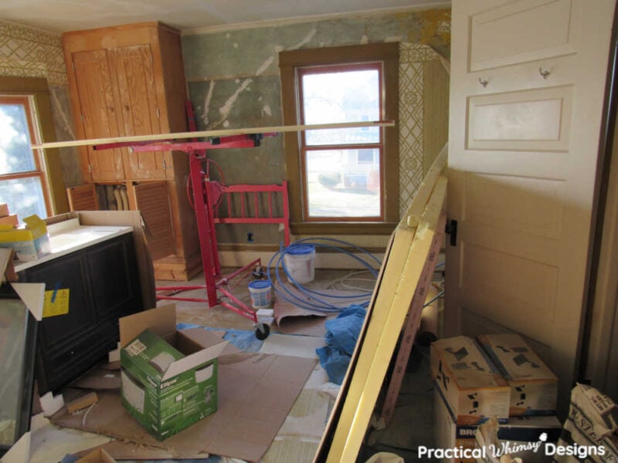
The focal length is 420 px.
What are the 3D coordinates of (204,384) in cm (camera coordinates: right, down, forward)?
(-53, 78, 214)

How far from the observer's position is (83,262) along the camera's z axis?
2.58 m

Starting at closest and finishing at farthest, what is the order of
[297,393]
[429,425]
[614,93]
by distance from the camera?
[614,93], [429,425], [297,393]

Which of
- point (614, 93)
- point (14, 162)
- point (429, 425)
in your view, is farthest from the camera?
point (14, 162)

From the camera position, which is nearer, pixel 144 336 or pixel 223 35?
pixel 144 336

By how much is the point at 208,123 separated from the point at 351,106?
1.52 m

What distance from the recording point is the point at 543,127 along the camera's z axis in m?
1.66

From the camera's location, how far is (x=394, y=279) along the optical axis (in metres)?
1.34

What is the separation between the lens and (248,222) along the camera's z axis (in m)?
4.52

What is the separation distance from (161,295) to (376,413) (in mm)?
2522

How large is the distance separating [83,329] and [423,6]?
3.76 m

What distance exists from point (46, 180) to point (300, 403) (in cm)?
332

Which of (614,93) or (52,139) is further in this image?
(52,139)

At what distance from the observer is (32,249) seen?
2270mm

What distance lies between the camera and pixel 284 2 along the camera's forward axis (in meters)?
3.52

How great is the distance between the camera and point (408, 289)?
1.30 metres

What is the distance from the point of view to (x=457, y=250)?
7.06 ft

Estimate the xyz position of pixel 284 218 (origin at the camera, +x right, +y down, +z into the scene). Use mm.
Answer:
(-253, -132, 4348)

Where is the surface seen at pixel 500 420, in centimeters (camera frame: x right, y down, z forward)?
(69, 68, 150)

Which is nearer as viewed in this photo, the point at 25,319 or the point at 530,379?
the point at 530,379

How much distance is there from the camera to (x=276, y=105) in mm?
4234

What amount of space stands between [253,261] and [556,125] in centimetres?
299

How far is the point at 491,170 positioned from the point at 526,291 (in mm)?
557
